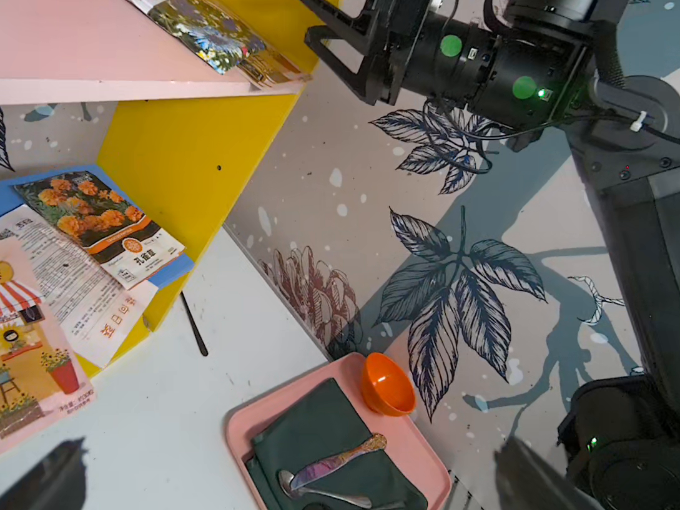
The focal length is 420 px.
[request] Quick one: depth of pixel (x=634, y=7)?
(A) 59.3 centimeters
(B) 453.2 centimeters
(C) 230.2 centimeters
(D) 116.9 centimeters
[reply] (A)
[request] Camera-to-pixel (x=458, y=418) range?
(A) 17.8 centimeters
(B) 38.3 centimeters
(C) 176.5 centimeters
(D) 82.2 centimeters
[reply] (D)
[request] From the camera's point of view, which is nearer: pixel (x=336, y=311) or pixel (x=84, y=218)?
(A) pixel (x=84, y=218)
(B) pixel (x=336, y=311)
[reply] (A)
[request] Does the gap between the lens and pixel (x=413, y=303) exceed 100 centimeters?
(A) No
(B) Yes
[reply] (A)
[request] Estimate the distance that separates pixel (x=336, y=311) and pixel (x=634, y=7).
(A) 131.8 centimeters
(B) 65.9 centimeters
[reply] (B)
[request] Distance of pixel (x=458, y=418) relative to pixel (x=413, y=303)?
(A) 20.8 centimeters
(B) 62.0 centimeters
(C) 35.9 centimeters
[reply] (A)
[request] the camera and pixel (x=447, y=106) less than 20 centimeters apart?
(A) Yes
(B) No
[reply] (B)
